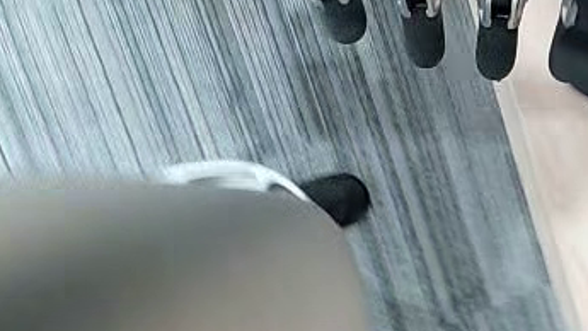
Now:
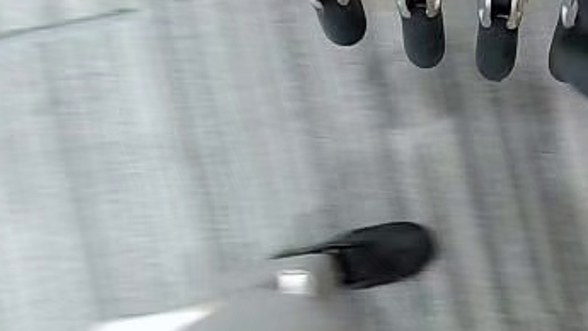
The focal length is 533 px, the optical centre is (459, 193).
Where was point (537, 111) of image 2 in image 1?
[428, 131]
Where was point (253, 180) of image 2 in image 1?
hidden
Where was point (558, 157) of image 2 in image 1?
[451, 175]
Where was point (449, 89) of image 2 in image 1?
[336, 113]
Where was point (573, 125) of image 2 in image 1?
[464, 142]
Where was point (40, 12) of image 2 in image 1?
out of view
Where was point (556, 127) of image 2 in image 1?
[448, 145]
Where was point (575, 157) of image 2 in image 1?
[468, 174]
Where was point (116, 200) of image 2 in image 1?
out of view
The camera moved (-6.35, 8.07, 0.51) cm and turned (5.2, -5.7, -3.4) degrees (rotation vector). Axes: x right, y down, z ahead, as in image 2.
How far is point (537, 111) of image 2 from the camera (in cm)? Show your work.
Same point in image 1: (428, 131)
Lens distortion: small
Corrected for the turn = (428, 131) rotated by (-5.2, 5.7, 3.4) degrees = (483, 180)
Shift in y = 180 - 111 = 69 px
Pixels from centre = 180 - 193 = -13 px
Depth = (focal length × move down - pixels from centre × move ahead) / shift = (533 × 8.07 - (-13) × 0.51) / 69 = (4301.31 - (-6.63)) / 69 = 4307.94 / 69 = 62.4 cm
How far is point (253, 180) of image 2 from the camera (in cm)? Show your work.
Same point in image 1: hidden, so can't triangulate
Estimated depth ≈ 61.8 cm
